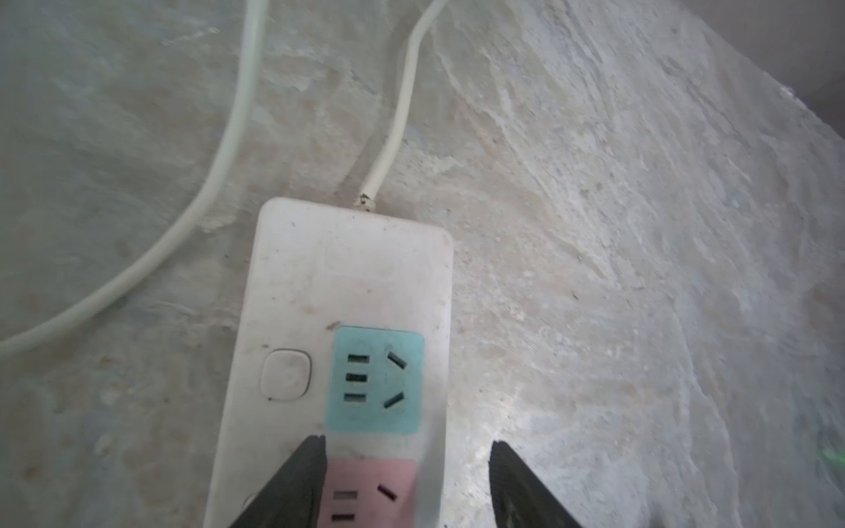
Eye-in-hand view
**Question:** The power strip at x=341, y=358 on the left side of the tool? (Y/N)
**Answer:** Y

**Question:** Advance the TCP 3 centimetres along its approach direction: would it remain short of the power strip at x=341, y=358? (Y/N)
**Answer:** N

